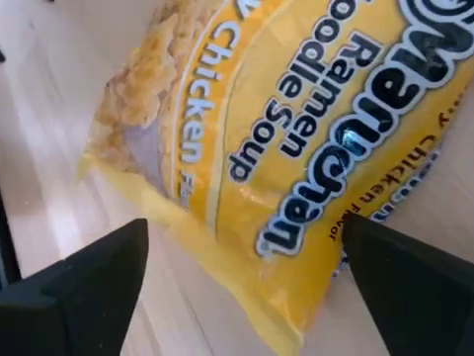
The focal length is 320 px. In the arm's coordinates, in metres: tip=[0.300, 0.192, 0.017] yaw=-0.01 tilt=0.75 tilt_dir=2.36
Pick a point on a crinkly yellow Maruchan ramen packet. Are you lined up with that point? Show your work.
Crinkly yellow Maruchan ramen packet: at (280, 103)
Going straight down, the gripper lands at: (250, 233)
Offset right in the picture ~ 0.019 m
Offset up in the picture ~ 0.037 m
Picture right, in the arm's axes = (cos(yaw), sin(yaw)) = (cos(-0.01), sin(-0.01)) = (1.000, -0.010)
Picture up, in the arm's axes = (-sin(yaw), cos(yaw)) = (0.010, 1.000)
Move = offset right * picture right + offset up * picture up = 0.019 * (1.000, -0.010) + 0.037 * (0.010, 1.000) = (0.019, 0.037) m
Target = tip + move = (0.300, 0.192) + (0.019, 0.037) = (0.319, 0.229) m
Distance to move = sqrt(0.019**2 + 0.037**2) = 0.042 m
Lined up (within 0.02 m)? 0.042 >= 0.02, so no
